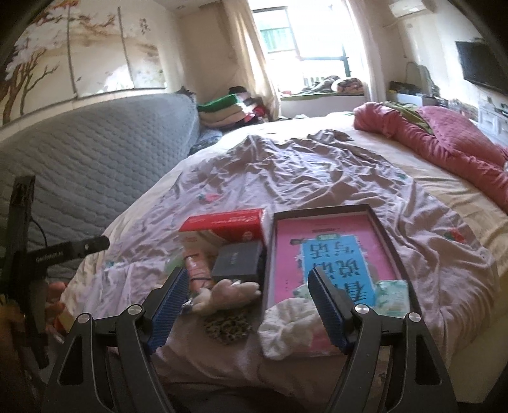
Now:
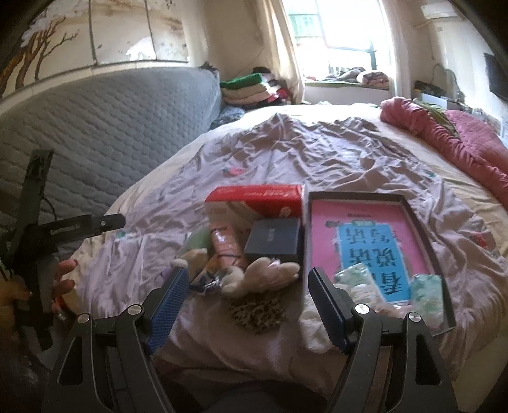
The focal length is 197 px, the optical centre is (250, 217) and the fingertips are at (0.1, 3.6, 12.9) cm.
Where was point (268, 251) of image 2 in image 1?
[232, 273]
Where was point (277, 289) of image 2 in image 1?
[241, 306]
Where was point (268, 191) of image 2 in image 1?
[232, 218]
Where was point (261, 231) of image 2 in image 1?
[226, 255]
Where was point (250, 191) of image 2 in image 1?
[216, 219]
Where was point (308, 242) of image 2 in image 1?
[272, 261]
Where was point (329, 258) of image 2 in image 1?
[292, 273]
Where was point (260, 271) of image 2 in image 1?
[222, 291]
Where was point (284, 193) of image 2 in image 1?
[247, 218]
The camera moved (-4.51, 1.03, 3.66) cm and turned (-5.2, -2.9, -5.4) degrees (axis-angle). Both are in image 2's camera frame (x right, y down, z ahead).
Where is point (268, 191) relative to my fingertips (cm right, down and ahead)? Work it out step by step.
In image 1: (232, 218)
Lens distortion: small
Without the rotation = (232, 218) rotated by (5.2, 2.9, 5.4) degrees = (243, 199)
Shift in x = 243 - 268 = -25 px
Pixels from centre = 243 - 250 = -7 px
Depth = (focal length * move right - pixels from centre * move ahead) / shift = (197 * (-4.51) - (-7) * 3.66) / (-25) = (-888.47 - (-25.62)) / (-25) = -862.85 / (-25) = 34.5 cm
Right of the camera = (x - centre x) * depth / focal length = (268 - 250) * 34.5 / 197 = 3.2 cm
Down from the camera = (y - centre y) * depth / focal length = (191 - 217) * 34.5 / 197 = -4.6 cm
From the fingertips = (right, down, depth) - fingertips = (3.2, -4.6, 34.5) - (0.1, 3.6, 12.9) = (3.1, -8.2, 21.6) cm
Between the fingers? no
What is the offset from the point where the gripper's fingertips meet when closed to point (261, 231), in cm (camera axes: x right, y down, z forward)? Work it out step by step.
In image 1: (226, 255)
Lens distortion: small
Without the rotation = (226, 255) rotated by (5.2, 2.9, 5.4) degrees = (234, 235)
Shift in x = 234 - 261 = -27 px
Pixels from centre = 234 - 250 = -16 px
Depth = (focal length * move right - pixels from centre * move ahead) / shift = (197 * (-4.51) - (-16) * 3.66) / (-27) = (-888.47 - (-58.56)) / (-27) = -829.91 / (-27) = 30.7 cm
Right of the camera = (x - centre x) * depth / focal length = (261 - 250) * 30.7 / 197 = 1.7 cm
Down from the camera = (y - centre y) * depth / focal length = (231 - 217) * 30.7 / 197 = 2.2 cm
From the fingertips = (right, down, depth) - fingertips = (1.7, 2.2, 30.7) - (0.1, 3.6, 12.9) = (1.6, -1.4, 17.8) cm
Between the fingers? no
